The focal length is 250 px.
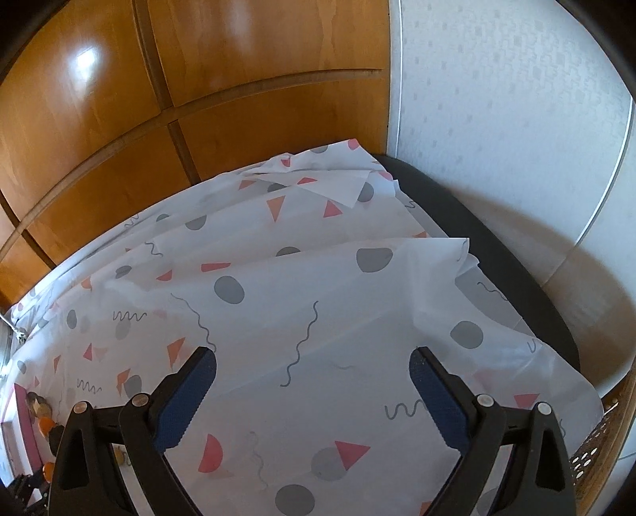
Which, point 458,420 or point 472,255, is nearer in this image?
point 458,420

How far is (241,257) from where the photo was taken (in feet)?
0.94

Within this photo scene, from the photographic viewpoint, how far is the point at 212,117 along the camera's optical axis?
296 mm

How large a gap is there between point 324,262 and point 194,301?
0.14 m

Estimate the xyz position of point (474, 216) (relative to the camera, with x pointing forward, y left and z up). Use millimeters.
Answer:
(316, -253, 94)

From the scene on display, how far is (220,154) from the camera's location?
350 mm

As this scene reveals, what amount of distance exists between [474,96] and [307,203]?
307mm

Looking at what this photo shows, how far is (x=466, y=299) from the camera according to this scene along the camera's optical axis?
23.0 cm

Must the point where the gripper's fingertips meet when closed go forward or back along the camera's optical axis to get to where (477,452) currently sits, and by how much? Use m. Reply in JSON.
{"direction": "back", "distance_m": 0.088}

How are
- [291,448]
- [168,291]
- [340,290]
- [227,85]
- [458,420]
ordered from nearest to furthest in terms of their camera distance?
[458,420]
[291,448]
[340,290]
[168,291]
[227,85]

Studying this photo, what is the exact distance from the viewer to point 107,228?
1.083 feet

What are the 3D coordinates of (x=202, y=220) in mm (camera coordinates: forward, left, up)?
(286, 142, 72)

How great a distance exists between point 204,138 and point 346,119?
25.6cm

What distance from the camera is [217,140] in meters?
0.33

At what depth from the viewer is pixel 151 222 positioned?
33.8cm

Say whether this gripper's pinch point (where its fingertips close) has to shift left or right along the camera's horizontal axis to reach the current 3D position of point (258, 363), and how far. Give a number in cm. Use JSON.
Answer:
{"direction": "left", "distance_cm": 5.0}

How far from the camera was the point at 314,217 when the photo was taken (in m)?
0.31

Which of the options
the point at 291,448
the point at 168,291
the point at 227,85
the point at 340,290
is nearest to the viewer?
the point at 291,448

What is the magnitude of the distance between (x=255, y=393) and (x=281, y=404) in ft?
0.08

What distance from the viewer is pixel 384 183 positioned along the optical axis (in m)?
0.33

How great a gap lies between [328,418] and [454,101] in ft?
1.48

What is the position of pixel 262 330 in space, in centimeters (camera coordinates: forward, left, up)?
(22.9, 4.9, -5.2)

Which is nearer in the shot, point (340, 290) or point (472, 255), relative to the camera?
point (340, 290)

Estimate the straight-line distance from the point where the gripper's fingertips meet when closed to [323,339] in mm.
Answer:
91

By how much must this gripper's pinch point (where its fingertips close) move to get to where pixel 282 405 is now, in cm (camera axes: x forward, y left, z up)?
(5.7, 2.7, -7.2)

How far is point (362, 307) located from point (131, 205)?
412 millimetres

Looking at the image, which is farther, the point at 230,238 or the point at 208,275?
the point at 230,238
